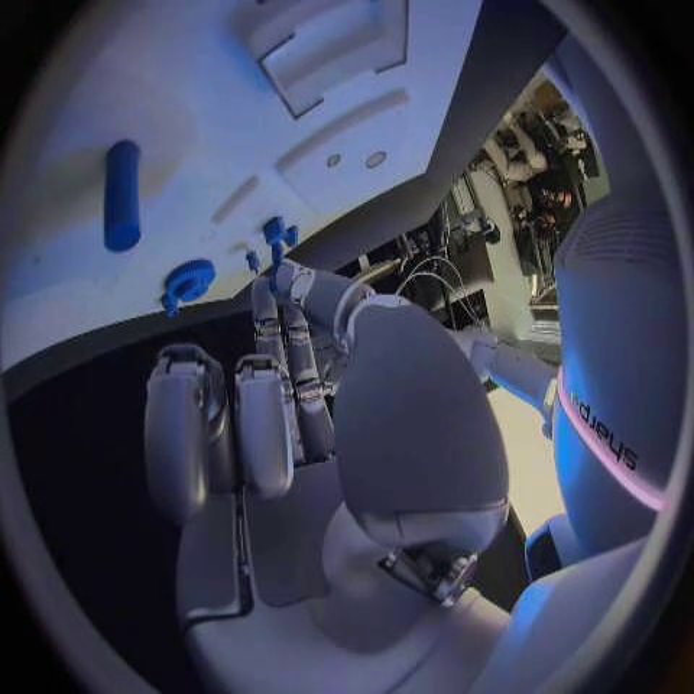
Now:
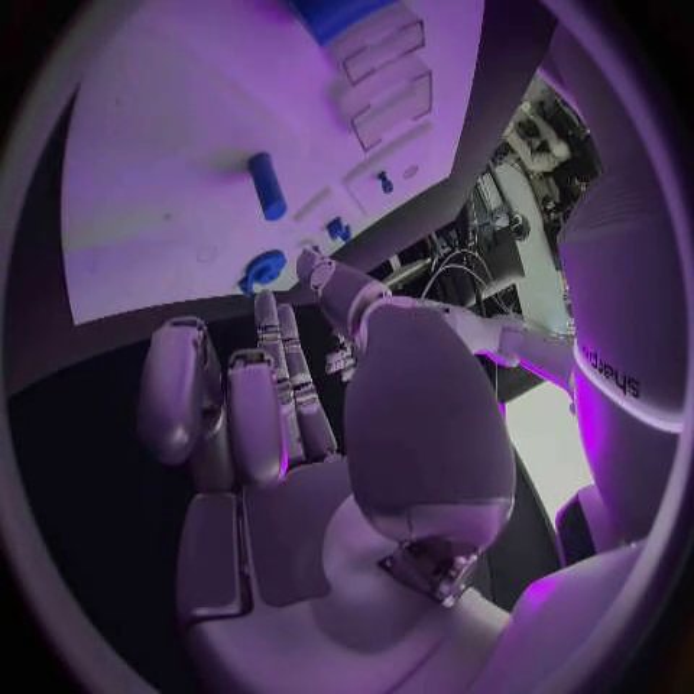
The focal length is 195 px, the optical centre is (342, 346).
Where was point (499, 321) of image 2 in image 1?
[471, 334]
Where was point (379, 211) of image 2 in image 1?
[335, 209]
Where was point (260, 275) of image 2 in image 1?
[182, 291]
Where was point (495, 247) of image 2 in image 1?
[465, 251]
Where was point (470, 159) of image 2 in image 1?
[452, 157]
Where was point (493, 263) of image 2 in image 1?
[463, 267]
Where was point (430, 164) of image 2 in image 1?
[402, 152]
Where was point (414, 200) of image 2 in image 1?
[380, 197]
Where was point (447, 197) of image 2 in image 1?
[420, 197]
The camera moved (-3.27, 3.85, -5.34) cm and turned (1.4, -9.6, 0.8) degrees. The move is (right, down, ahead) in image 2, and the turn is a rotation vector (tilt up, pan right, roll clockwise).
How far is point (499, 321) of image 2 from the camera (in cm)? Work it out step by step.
In image 1: (471, 334)
Lens distortion: too large to triangulate
Estimated depth ≈ 42.8 cm
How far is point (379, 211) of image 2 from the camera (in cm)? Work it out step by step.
In image 1: (335, 209)
Lens distortion: too large to triangulate
Estimated depth ≈ 29.5 cm
